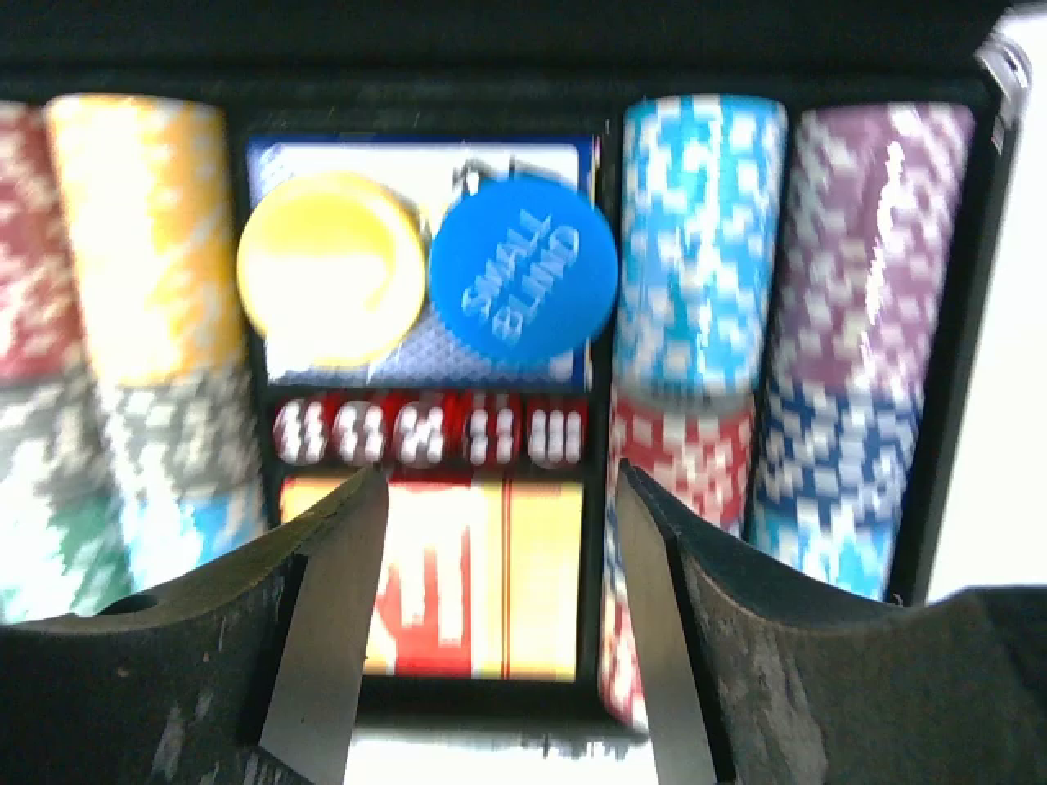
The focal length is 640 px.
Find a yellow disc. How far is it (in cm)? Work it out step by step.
Position in the image: (332, 270)
Edge pixels: (332, 172), (332, 367)
Size in the image = 367 - 172 = 195 px
Actual size ≈ 5.1 cm
Depth = focal length · actual size / size in the image = 640 · 5.1 / 195 = 16.7 cm
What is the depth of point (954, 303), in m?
0.17
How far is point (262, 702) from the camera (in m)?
0.08
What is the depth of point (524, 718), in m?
0.20
